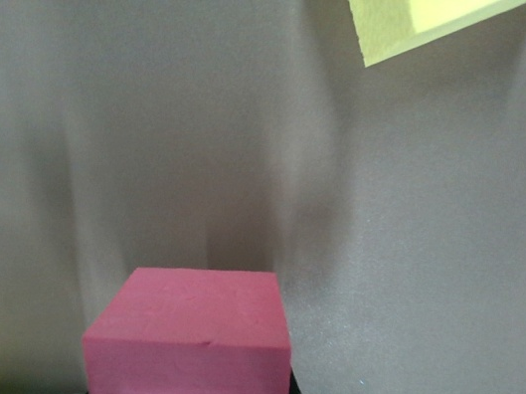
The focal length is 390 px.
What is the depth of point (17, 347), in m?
0.214
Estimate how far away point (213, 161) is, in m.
0.168
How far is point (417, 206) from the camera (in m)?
0.162
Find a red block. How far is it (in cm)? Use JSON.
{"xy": [187, 352], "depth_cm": 10.8}
